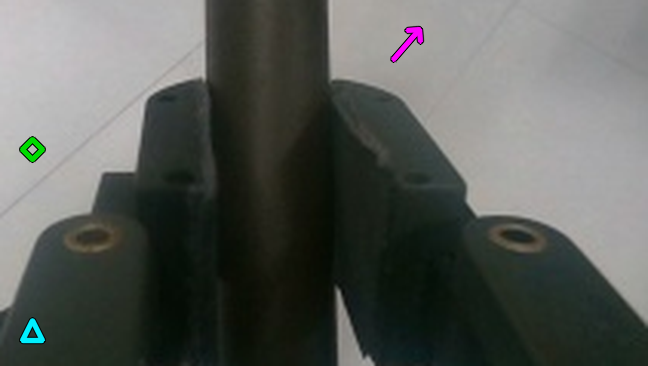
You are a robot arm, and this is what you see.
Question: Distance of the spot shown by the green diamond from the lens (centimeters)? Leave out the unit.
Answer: 22.4

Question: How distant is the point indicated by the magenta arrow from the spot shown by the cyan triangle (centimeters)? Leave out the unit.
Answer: 27.2

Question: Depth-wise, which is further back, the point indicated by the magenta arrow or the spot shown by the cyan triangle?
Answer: point indicated by the magenta arrow

